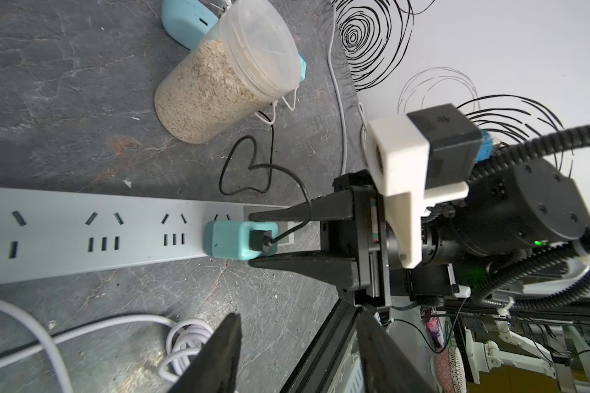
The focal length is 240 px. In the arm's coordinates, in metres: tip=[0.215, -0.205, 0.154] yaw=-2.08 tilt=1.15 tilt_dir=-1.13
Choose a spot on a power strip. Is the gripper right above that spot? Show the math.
Power strip: at (69, 239)
Where the gripper would land: (141, 299)
Gap right in the picture: about -0.056 m
Gap up in the picture: about 0.033 m
Picture right, in the arm's axes = (cos(yaw), sin(yaw)) = (cos(-2.08), sin(-2.08)) = (-0.487, -0.873)
Picture up, in the arm's axes = (-sin(yaw), cos(yaw)) = (0.873, -0.487)
Move = gap right * picture right + gap up * picture up = -0.056 * (-0.487, -0.873) + 0.033 * (0.873, -0.487) = (0.056, 0.033) m
New position = tip + move = (0.215, -0.205) + (0.056, 0.033) = (0.271, -0.172) m
Length of the move = sqrt(0.056^2 + 0.033^2) = 0.065 m
Lined up (within 0.02 m)? 0.065 >= 0.02, so no
